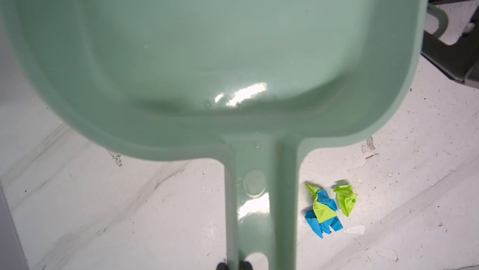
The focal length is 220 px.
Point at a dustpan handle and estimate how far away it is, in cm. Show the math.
Location: (261, 171)
Endpoints: (226, 238), (295, 240)
Size in pixels = √((295 − 226)² + (240 − 238)²) = 69 px
Real size ≈ 2.7 cm
Distance = focal length × real size ÷ size in pixels = 220 × 2.7 ÷ 69 = 8.6 cm
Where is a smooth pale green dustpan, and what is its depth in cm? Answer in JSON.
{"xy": [246, 60], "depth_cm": 10.0}
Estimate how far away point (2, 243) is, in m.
0.334
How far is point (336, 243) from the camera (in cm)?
31.0
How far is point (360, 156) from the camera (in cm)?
29.4
